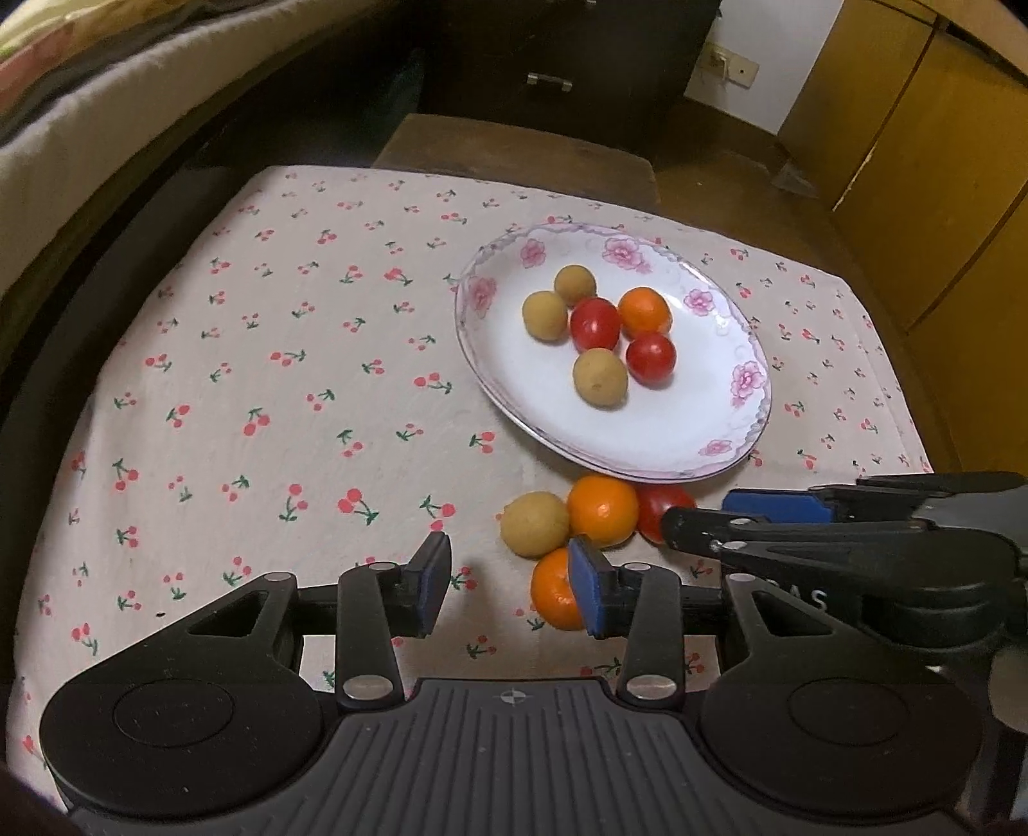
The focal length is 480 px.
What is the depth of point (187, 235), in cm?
27.1
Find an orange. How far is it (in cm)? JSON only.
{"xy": [554, 595], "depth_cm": 19.1}
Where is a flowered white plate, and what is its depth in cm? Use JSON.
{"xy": [674, 437], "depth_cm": 25.7}
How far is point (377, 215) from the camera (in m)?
0.33
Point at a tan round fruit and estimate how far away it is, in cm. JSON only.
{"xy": [534, 522], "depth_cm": 20.2}
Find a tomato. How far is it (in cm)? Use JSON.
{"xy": [662, 508], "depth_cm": 21.5}
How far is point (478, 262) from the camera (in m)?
0.26
